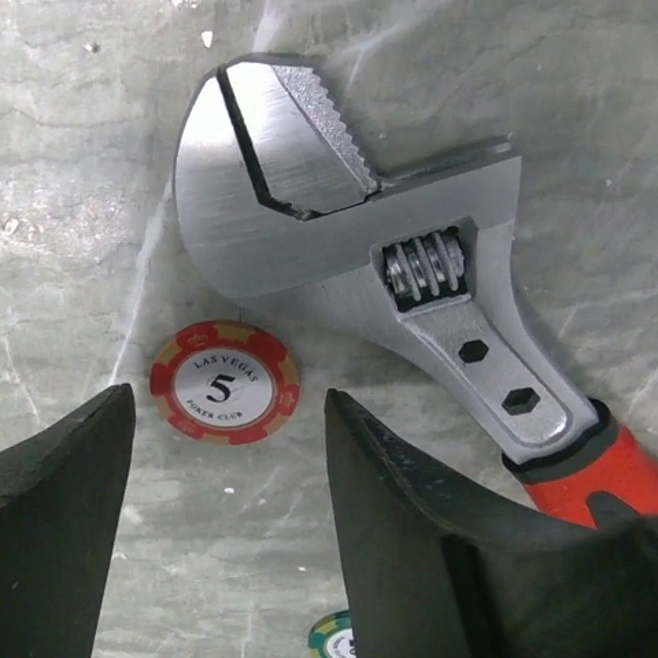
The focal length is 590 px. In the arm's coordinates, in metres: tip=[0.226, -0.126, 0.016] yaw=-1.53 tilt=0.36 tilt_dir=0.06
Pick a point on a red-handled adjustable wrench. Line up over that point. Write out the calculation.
Red-handled adjustable wrench: pixel (328, 243)
Spot straight below the gripper: (229, 379)
Gap right in the picture ≈ 0.022 m
Gap up in the picture ≈ 0.045 m
Picture right, in the arm's axes = (cos(yaw), sin(yaw)) = (cos(-1.53), sin(-1.53)) = (0.041, -0.999)
Picture up, in the arm's axes = (-sin(yaw), cos(yaw)) = (0.999, 0.041)
Move = gap right × picture right + gap up × picture up = 0.022 × (0.041, -0.999) + 0.045 × (0.999, 0.041) = (0.046, -0.020) m
Goal = tip + move = (0.226, -0.126) + (0.046, -0.020) = (0.272, -0.146) m
Length of the move = √(0.046² + (-0.020)²) = 0.050 m
Lined up already (within 0.02 m)? 0.050 ≥ 0.02, so no
